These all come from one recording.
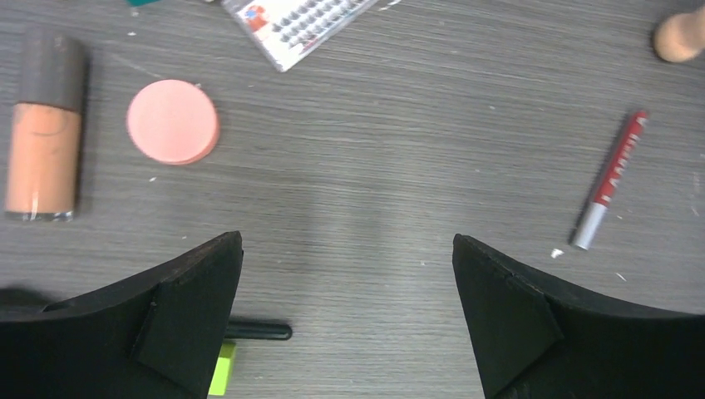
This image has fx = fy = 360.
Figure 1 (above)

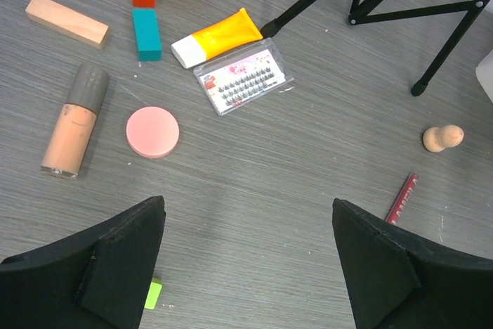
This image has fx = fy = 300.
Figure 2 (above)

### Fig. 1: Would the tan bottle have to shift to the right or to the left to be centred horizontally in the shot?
right

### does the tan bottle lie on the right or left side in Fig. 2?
left

